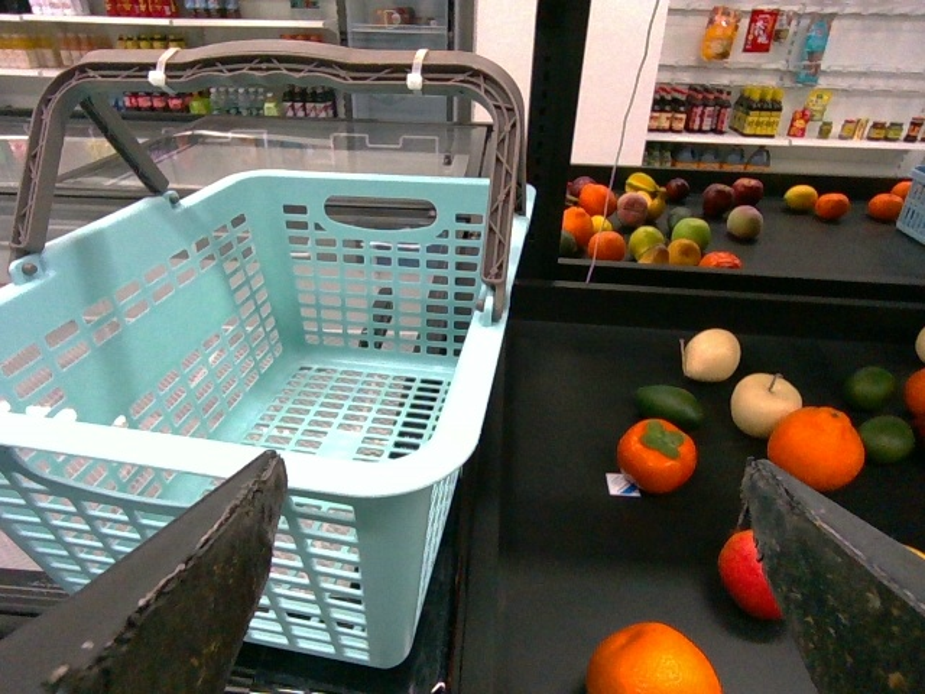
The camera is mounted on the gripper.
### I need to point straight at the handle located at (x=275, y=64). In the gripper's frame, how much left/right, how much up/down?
3.8 in left / 2.1 in up

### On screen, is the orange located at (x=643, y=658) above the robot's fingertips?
No

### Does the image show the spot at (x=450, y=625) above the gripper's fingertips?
No

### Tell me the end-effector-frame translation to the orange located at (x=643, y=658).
4.7 in right / 12.5 in down / 6.4 in forward

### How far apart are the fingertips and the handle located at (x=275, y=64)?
Approximately 10.0 in

